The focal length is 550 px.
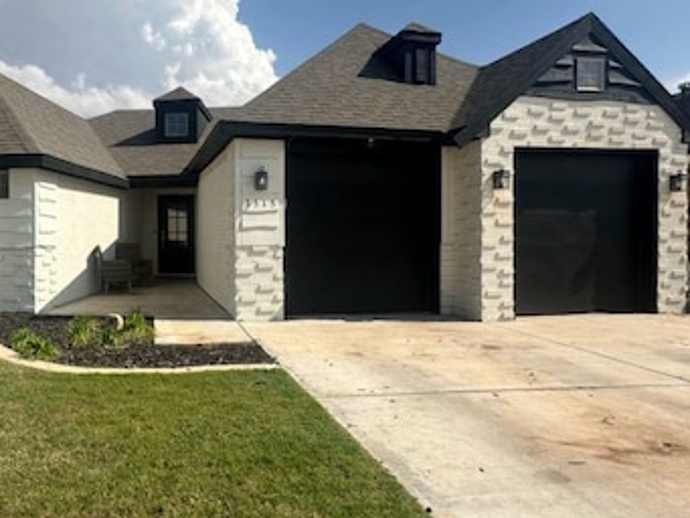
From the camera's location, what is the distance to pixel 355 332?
9.26 m

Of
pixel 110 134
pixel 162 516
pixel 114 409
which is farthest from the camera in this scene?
pixel 110 134

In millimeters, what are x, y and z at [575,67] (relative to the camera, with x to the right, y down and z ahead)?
(4206, -3688, 11511)

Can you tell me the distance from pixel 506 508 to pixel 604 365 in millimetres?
4543

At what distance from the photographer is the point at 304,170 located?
34.5ft

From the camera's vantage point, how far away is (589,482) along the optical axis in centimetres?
429

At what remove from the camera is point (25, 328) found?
26.1ft

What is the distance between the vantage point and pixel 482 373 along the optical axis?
704 centimetres

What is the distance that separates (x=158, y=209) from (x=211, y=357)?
12.3 metres

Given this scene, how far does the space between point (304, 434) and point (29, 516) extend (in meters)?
2.19

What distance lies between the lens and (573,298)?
12114 millimetres

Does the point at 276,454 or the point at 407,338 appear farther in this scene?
the point at 407,338

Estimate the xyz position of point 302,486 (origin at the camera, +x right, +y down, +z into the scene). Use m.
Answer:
(-0.32, 1.49, 3.67)

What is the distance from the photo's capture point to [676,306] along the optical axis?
12523mm

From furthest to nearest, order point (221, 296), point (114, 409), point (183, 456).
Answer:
1. point (221, 296)
2. point (114, 409)
3. point (183, 456)

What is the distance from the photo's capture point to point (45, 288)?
9.99 m

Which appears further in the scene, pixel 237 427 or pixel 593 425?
pixel 593 425

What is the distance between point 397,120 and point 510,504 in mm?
8229

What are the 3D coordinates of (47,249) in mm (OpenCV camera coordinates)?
(-6017, -178, 10030)

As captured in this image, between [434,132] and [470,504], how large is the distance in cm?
824

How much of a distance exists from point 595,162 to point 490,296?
3660 mm

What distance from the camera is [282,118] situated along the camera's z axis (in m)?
9.87

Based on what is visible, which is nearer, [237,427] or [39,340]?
[237,427]
